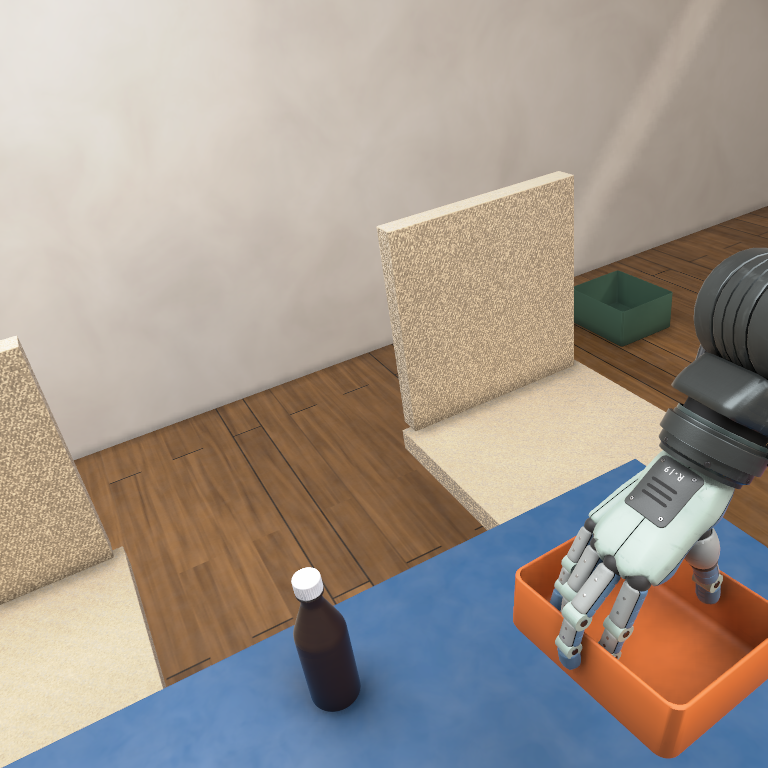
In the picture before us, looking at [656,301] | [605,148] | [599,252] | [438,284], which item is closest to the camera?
[438,284]

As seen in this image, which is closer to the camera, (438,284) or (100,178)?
(438,284)

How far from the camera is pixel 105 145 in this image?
2221 mm

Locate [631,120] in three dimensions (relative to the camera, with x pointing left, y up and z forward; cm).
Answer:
(-106.8, 113.7, 311.4)

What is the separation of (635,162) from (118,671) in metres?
2.965

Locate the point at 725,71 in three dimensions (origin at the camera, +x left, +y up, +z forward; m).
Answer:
(-1.535, 1.405, 3.243)

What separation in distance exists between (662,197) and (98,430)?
8.777ft

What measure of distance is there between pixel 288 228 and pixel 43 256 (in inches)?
32.11

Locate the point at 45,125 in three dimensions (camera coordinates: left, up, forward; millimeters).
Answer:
(998, 762, 2127)

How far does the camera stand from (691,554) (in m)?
0.447

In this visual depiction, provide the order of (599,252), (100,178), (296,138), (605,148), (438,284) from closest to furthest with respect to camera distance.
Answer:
1. (438,284)
2. (100,178)
3. (296,138)
4. (605,148)
5. (599,252)

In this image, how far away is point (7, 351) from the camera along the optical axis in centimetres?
113.0

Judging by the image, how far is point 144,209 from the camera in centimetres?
235.1

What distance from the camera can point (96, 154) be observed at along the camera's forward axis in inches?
87.40

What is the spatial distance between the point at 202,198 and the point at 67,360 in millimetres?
712

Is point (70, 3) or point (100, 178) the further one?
point (100, 178)

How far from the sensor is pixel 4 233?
2194mm

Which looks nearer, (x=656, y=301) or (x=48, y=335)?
(x=48, y=335)

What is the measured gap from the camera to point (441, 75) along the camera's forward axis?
8.627 ft

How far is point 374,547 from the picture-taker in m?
2.009

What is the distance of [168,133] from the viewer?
2.289 m

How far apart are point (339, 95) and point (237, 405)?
3.888 feet

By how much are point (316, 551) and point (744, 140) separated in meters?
2.919
